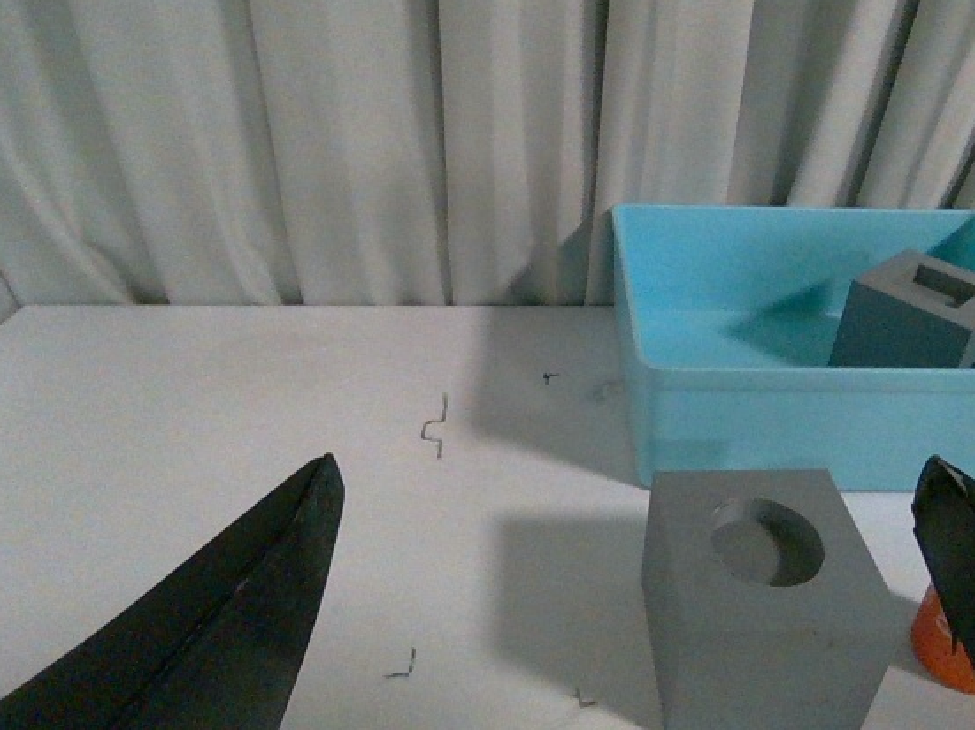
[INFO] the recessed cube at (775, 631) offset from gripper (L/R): Right 8 cm.
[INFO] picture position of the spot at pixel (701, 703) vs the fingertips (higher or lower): Lower.
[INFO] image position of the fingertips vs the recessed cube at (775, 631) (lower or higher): Higher.
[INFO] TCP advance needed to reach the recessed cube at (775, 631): 10 cm.
